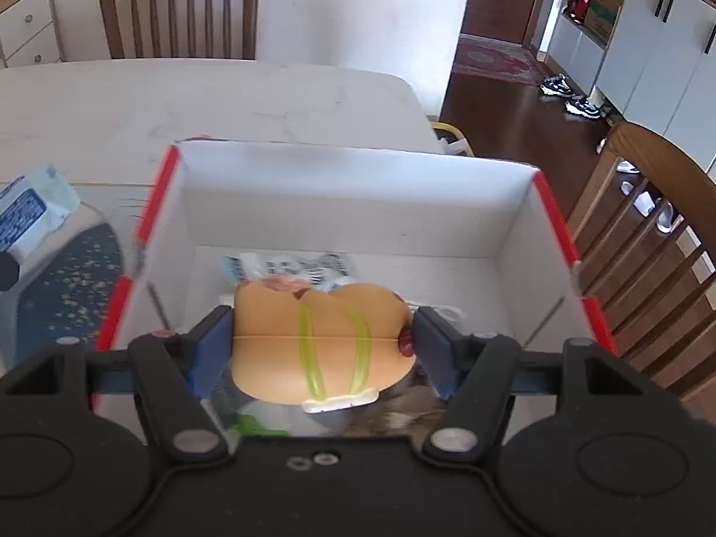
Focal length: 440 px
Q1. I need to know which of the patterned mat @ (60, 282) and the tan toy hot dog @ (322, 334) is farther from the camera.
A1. the patterned mat

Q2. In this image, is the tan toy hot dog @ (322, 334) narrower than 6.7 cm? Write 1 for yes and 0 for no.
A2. 1

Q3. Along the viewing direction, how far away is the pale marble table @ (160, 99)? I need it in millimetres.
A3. Its depth is about 539 mm.

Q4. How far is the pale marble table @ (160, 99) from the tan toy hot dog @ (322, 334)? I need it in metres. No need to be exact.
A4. About 0.50 m apart.

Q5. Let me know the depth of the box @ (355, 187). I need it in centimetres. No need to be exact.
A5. Roughly 33 cm.

